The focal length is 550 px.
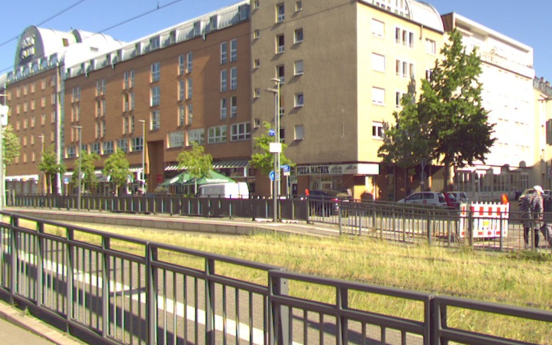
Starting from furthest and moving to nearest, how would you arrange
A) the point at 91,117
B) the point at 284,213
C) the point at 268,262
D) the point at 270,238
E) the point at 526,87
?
1. the point at 91,117
2. the point at 526,87
3. the point at 284,213
4. the point at 270,238
5. the point at 268,262

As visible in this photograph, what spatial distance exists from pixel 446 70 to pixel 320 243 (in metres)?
34.1

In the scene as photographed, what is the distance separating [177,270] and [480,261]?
235 inches

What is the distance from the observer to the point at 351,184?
44.4 m

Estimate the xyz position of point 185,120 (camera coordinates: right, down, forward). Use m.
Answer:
(-9.71, -5.53, 61.61)

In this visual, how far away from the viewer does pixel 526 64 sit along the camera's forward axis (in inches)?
2672

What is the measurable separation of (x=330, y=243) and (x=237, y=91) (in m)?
42.2

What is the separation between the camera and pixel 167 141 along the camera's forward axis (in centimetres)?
6449

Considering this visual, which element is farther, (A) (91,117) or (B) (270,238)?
(A) (91,117)

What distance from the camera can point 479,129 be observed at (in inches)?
1674

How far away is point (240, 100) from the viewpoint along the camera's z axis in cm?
5446

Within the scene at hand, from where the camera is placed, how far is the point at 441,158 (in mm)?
50553

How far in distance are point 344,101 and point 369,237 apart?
2910 centimetres

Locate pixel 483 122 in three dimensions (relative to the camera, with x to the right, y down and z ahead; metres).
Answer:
(16.81, -3.98, 43.15)

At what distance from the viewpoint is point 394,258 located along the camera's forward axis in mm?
11471

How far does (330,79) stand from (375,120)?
4817 millimetres

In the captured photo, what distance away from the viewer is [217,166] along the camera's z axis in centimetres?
5710

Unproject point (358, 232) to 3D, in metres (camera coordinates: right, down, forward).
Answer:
(2.53, 1.79, 16.68)

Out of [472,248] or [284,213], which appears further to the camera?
[284,213]

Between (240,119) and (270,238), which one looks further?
(240,119)

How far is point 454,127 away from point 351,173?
881cm

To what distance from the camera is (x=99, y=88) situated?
77.2m

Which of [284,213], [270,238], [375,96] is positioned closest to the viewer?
[270,238]
